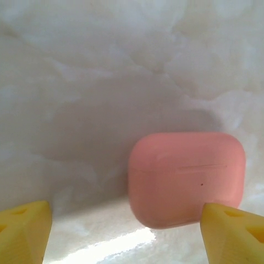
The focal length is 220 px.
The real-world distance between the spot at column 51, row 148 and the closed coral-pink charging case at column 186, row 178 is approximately 0.060 metres.
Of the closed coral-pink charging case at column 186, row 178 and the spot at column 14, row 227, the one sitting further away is the closed coral-pink charging case at column 186, row 178.
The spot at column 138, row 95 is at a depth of 0.105 metres.
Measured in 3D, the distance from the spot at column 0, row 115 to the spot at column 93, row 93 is 0.040 metres.
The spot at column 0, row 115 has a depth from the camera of 0.086 metres.
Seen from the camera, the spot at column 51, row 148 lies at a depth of 0.094 metres.
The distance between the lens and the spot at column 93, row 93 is 0.098 metres.
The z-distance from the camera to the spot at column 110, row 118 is 0.101 metres.
